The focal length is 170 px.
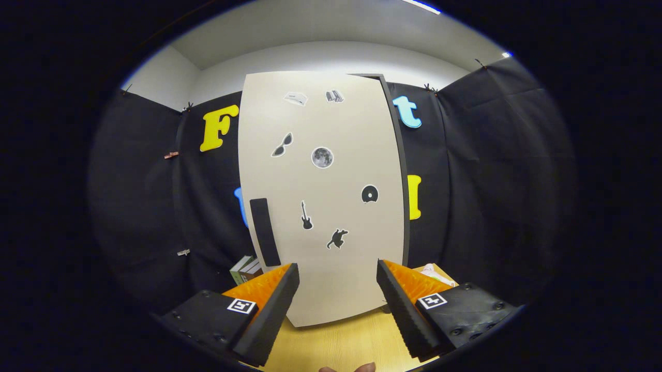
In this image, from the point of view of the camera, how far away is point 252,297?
82mm

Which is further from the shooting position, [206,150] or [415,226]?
[415,226]

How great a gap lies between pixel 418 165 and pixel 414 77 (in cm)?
91.7

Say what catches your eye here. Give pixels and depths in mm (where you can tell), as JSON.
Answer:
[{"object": "light wooden table", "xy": [341, 343]}, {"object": "dark vertical handle", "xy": [265, 231]}, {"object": "green-and-white box", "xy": [244, 270], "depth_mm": 505}, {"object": "tall cream cabinet", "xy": [322, 206]}]

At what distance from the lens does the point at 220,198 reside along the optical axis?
0.809m

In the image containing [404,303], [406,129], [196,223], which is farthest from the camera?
[406,129]

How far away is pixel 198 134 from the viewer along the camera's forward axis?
2.504 feet

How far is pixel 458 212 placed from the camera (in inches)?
39.27

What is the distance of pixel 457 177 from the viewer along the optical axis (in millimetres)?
987

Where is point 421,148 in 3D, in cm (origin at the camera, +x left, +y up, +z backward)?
(-57.9, 34.7, -100.8)

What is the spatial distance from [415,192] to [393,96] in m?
0.789

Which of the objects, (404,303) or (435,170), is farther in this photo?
(435,170)

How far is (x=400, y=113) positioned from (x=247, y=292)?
120.3 cm

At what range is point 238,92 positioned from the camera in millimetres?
817

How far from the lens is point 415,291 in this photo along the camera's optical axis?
0.085m

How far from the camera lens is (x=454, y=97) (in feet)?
2.608

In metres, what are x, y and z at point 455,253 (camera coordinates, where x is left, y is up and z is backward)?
(-0.934, -0.545, -0.989)

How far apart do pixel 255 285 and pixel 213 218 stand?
944 millimetres
